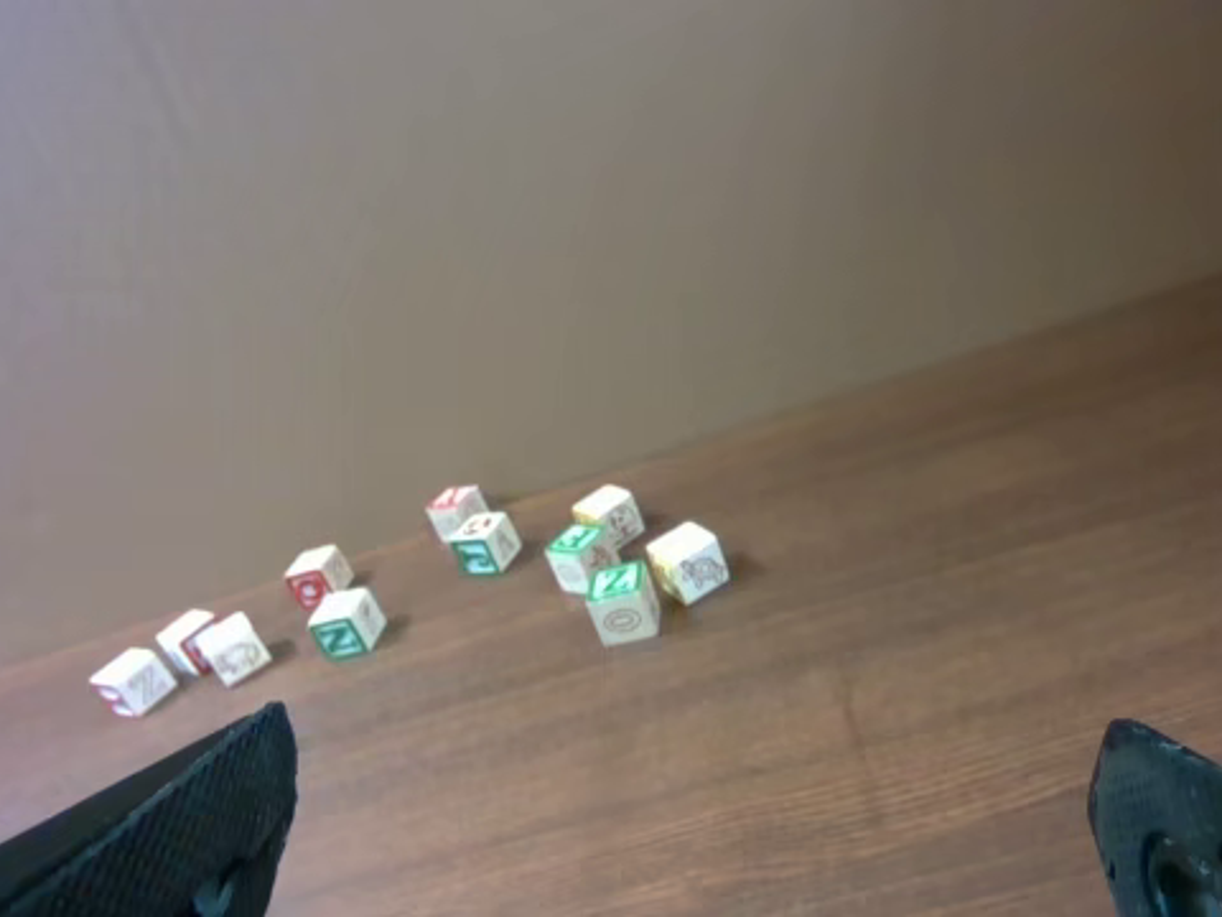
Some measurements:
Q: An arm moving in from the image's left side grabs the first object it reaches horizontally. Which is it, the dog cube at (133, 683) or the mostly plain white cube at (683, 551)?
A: the dog cube
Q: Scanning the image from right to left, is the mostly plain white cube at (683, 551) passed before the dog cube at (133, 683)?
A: yes
